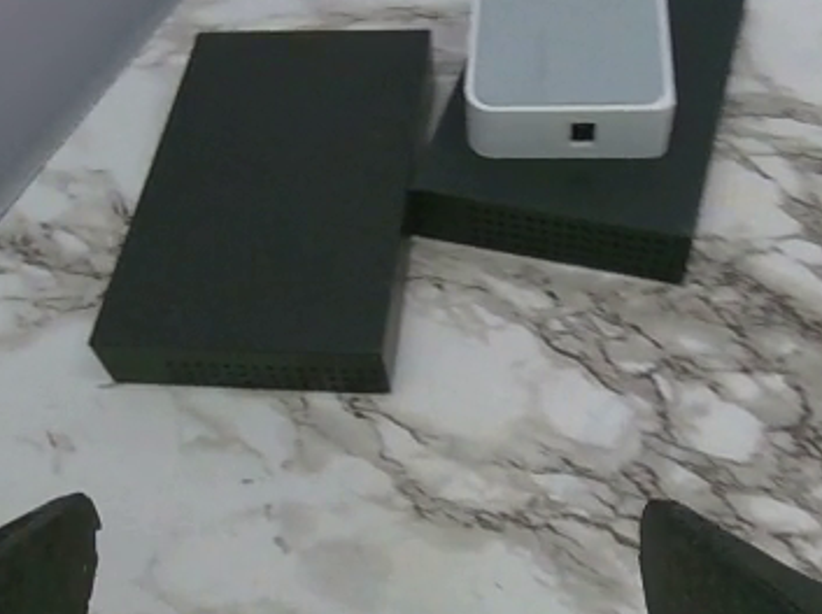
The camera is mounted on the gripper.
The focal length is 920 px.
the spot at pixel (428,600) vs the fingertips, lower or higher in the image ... lower
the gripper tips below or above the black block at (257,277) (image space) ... below
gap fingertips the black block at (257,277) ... 17.8 centimeters
